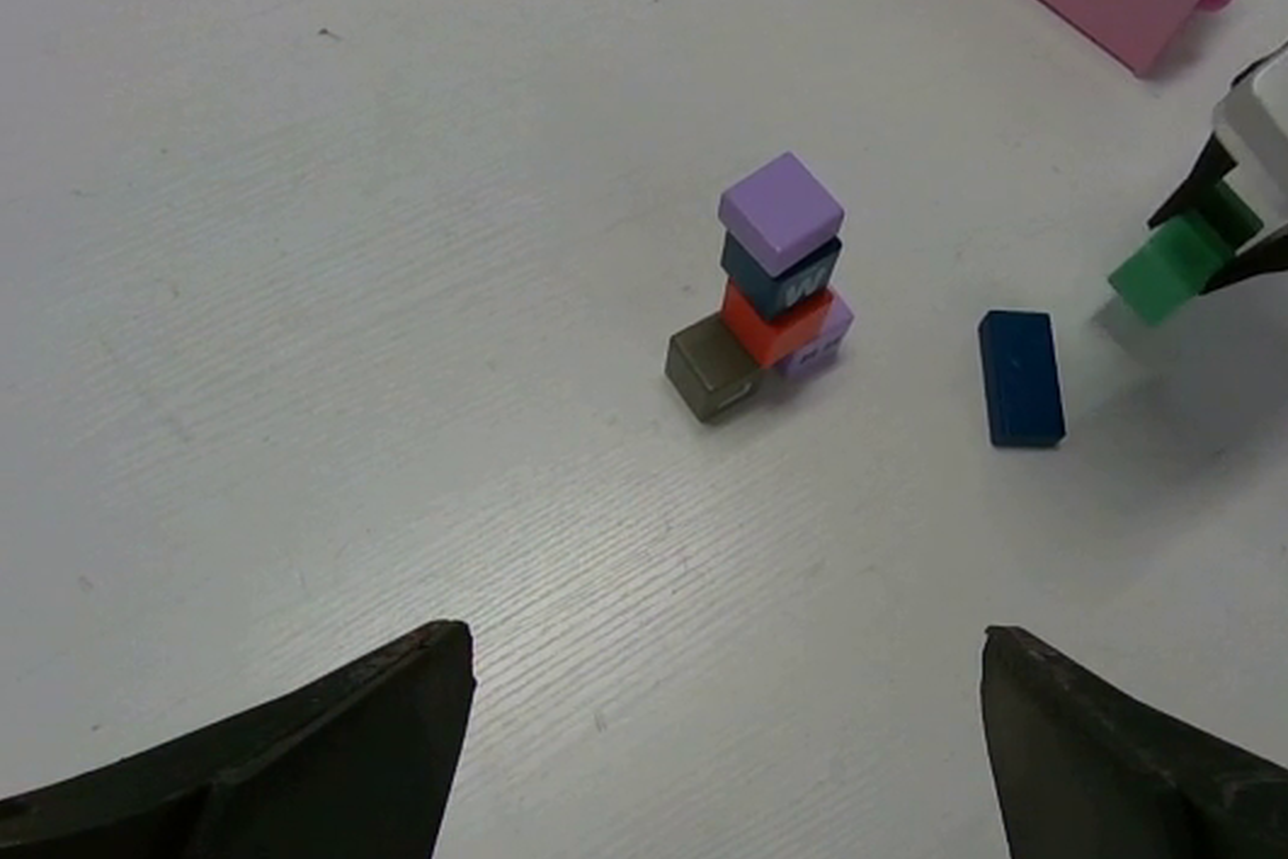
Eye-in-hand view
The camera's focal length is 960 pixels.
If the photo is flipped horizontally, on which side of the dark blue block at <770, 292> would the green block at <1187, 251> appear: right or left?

left

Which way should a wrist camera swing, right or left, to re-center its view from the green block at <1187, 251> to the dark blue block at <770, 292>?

left

